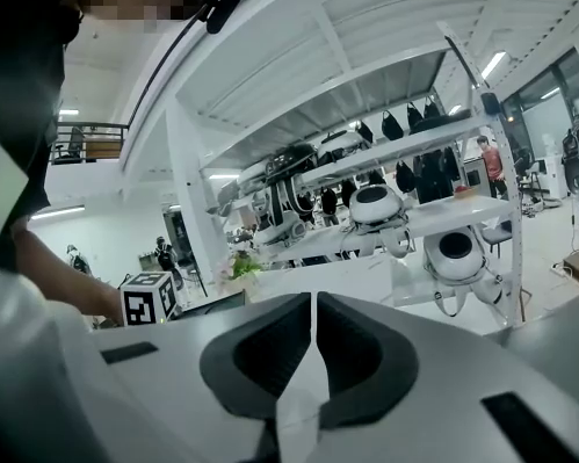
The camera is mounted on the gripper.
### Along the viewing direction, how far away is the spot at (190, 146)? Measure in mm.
1389 millimetres

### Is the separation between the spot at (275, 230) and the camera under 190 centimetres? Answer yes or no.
yes

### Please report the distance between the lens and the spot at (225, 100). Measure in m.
1.862 metres

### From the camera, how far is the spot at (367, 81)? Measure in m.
0.675 metres

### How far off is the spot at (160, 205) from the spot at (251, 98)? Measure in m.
3.877 metres

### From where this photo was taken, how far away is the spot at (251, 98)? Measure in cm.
196.4 centimetres

